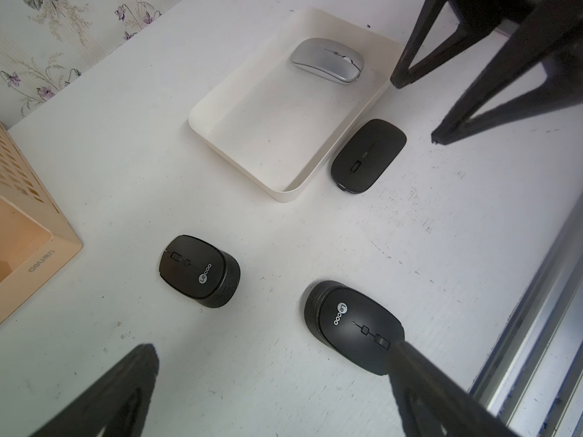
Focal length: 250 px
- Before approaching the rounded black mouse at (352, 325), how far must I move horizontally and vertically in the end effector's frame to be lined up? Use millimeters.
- 74 millimeters right; 103 millimeters down
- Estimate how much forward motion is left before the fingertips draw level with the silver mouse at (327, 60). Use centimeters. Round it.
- About 37 centimeters
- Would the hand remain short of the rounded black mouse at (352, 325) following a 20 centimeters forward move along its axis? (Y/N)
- N
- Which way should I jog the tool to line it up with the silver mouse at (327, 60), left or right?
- Right
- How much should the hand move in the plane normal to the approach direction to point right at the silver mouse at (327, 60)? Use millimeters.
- 82 millimeters right; 118 millimeters up
